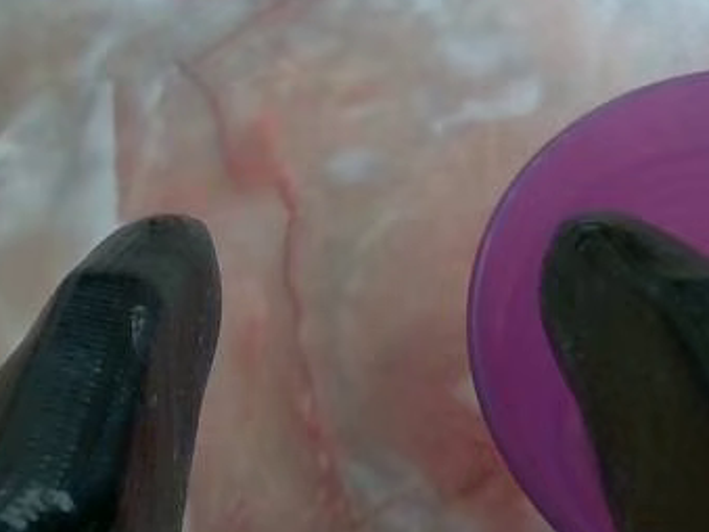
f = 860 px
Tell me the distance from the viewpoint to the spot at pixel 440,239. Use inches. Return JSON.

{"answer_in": 8.6}

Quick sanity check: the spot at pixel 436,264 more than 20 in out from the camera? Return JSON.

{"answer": false}

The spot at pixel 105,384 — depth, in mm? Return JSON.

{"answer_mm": 65}

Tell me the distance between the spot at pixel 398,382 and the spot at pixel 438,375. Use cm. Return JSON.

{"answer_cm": 1.0}

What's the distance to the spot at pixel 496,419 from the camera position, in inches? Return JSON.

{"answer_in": 4.6}

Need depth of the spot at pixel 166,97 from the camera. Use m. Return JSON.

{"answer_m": 0.266}

